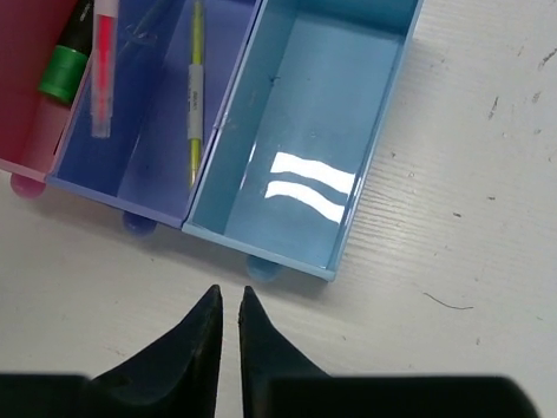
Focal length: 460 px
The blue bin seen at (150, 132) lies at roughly 0.299 meters from the camera.
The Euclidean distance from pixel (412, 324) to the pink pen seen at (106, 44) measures 0.218 meters.
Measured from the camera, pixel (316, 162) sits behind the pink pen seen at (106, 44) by 0.080 meters.
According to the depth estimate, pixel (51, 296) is 0.289 meters from the camera.
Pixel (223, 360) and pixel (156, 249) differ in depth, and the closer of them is pixel (223, 360).
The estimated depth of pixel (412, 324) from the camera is 0.270 meters.
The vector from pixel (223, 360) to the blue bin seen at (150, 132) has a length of 0.231 meters.
